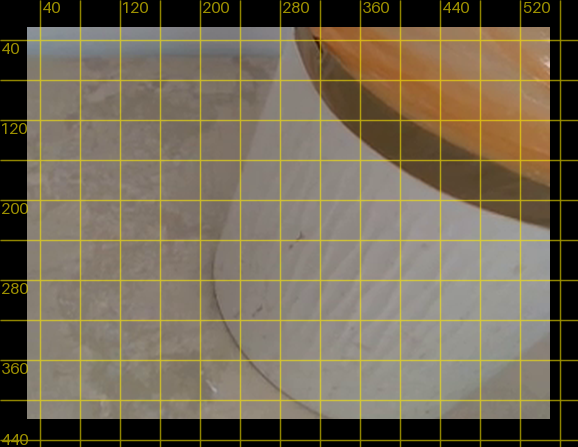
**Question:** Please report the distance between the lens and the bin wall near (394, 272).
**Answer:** 33.2cm.

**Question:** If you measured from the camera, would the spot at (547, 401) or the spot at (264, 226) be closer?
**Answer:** The spot at (264, 226).

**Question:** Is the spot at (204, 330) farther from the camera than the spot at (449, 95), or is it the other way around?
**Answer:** The spot at (204, 330).

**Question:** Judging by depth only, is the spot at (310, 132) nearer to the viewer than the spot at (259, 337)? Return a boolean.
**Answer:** True

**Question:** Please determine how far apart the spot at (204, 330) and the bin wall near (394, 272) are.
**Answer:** 16.9cm.

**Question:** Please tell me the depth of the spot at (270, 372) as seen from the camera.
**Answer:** 43.2cm.

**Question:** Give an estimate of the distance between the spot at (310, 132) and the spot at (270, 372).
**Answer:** 18.0cm.

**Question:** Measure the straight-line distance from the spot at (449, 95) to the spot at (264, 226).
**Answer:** 16.1cm.

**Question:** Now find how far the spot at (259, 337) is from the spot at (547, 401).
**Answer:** 25.0cm.

